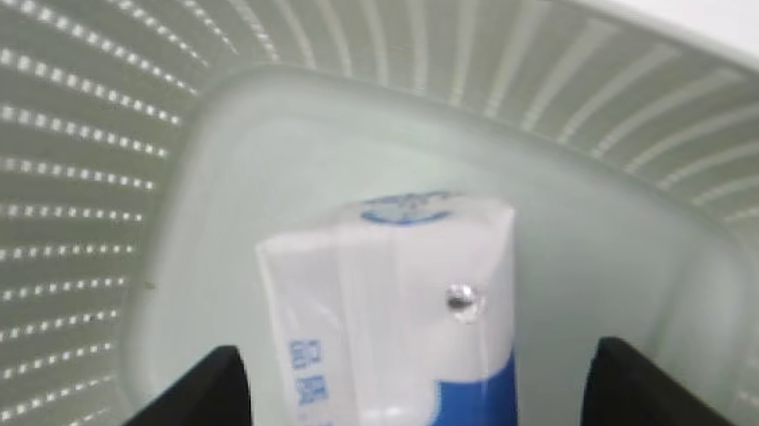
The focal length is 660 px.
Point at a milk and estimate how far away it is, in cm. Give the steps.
Location: (398, 364)
Opposite edges: (294, 412), (516, 396)
Apparent size = sqrt((516 - 294)**2 + (412 - 396)**2) = 223 px
Actual size ~ 3.1 cm
Distance from the camera = focal length * actual size / apparent size = 660 * 3.1 / 223 = 9.2 cm
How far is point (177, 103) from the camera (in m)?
0.181
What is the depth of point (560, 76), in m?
0.144
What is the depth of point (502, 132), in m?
0.183
